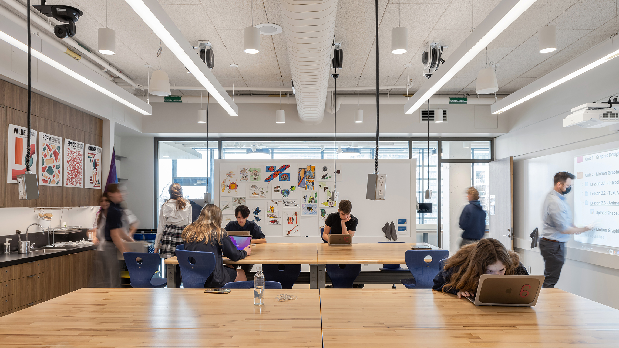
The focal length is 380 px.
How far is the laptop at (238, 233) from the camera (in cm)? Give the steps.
Endpoints: (227, 232), (249, 232)
Real size ≈ 25.6 cm
Size in pixels = 249 − 227 = 22 px
Distance = focal length × real size / size in pixels = 380 × 25.6 / 22 = 442.2 cm
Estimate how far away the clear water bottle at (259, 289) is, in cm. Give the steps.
Endpoints: (259, 268), (259, 305)
Real size ≈ 19.9 cm
Size in pixels = 305 − 268 = 37 px
Distance = focal length × real size / size in pixels = 380 × 19.9 / 37 = 204.4 cm
